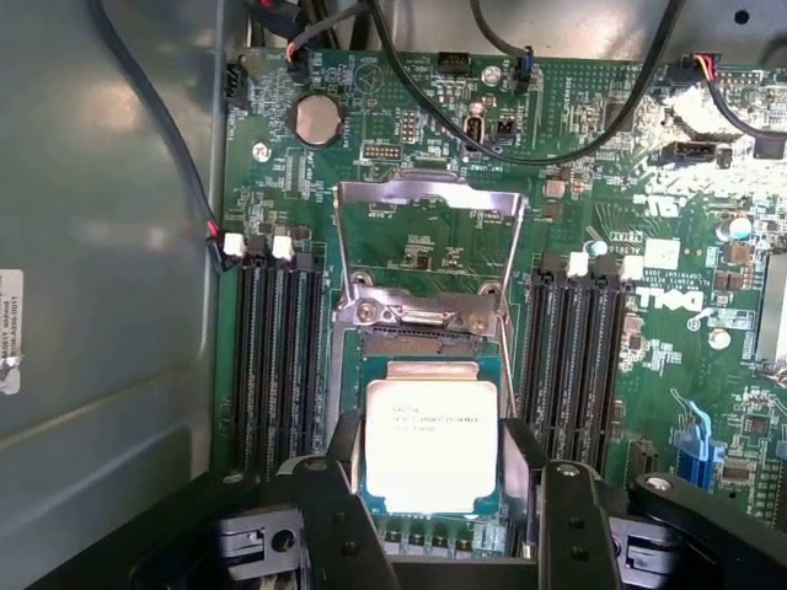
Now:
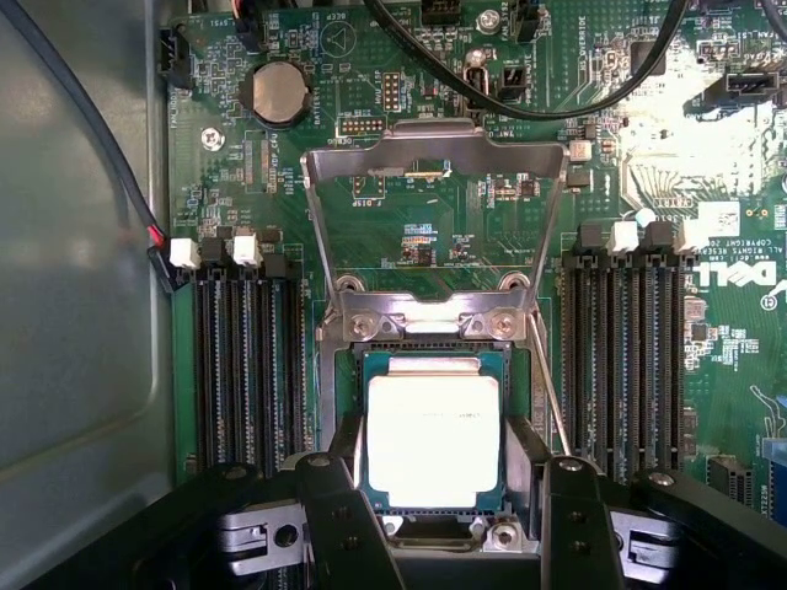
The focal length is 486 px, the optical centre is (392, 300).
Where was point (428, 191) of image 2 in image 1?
[430, 209]
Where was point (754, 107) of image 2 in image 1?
[700, 166]
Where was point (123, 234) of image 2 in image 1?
[188, 225]
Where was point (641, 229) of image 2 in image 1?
[592, 258]
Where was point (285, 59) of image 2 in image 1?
[325, 92]
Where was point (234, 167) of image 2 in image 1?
[276, 176]
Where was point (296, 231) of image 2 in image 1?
[322, 232]
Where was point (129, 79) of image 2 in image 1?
[200, 99]
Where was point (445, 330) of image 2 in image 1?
[433, 321]
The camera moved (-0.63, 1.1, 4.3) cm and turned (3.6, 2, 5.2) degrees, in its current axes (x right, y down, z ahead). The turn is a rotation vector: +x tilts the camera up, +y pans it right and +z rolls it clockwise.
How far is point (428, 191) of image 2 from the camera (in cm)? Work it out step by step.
Same point in image 1: (430, 209)
Lens distortion: small
Without the rotation = (430, 209) rotated by (-3.6, -2, -5.2) degrees = (406, 238)
Parallax in y = 238 - 191 = 47 px
Pixels from centre = 238 - 300 = -62 px
Depth = (focal length · move down - pixels from centre · move ahead) / parallax = (486 · 1.1 - (-62) · 4.3) / 47 = (534.6 - (-266.6)) / 47 = 801.2 / 47 = 17.0 cm
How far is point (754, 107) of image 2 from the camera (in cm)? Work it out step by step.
Same point in image 1: (700, 166)
Lens distortion: small
Without the rotation = (700, 166) rotated by (-3.6, -2, -5.2) degrees = (660, 175)
Parallax in x = 660 - 754 = -94 px
Pixels from centre = 660 - 392 = 268 px
Depth = (focal length · move right - pixels from centre · move ahead) / parallax = (486 · (-0.63) - 268 · 4.3) / (-94) = (-306.18 - 1152.4) / (-94) = -1458.58 / (-94) = 15.5 cm
